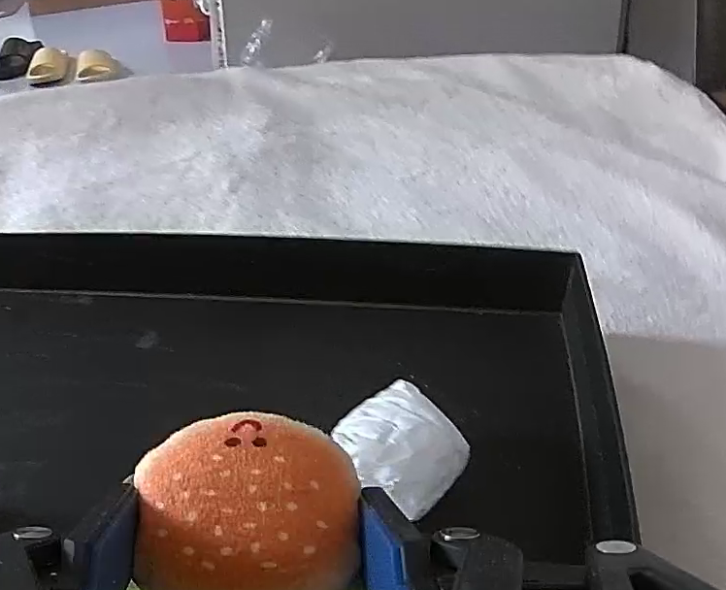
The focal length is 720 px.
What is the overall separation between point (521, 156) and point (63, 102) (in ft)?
1.206

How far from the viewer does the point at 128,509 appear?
0.381ft

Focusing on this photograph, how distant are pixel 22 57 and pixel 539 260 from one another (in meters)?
1.934

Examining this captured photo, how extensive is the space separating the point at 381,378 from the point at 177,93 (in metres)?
0.364

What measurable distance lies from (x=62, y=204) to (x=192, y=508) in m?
0.359

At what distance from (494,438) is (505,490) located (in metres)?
0.025

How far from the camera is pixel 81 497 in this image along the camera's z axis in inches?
9.46

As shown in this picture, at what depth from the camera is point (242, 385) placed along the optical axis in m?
0.288

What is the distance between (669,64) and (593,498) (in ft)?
4.598

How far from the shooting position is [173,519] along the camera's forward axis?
0.118 metres

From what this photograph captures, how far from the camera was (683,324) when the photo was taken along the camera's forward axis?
1.068 feet

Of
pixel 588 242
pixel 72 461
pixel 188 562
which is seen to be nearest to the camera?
pixel 188 562

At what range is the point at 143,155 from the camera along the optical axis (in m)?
0.474

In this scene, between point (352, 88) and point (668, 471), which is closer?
point (668, 471)

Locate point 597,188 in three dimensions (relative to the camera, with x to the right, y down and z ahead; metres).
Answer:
(0.144, -0.065, 0.422)

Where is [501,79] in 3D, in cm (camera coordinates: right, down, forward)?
(11.4, -17.2, 55.7)

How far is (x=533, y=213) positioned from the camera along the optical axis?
0.406 m

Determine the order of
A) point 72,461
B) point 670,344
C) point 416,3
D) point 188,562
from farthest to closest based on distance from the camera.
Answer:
point 416,3, point 670,344, point 72,461, point 188,562

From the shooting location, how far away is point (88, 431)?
0.266m

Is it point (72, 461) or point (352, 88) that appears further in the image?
point (352, 88)

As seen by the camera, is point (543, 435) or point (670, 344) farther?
point (670, 344)

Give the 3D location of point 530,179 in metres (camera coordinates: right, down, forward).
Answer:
(0.104, -0.071, 0.435)

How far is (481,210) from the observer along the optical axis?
41.0cm
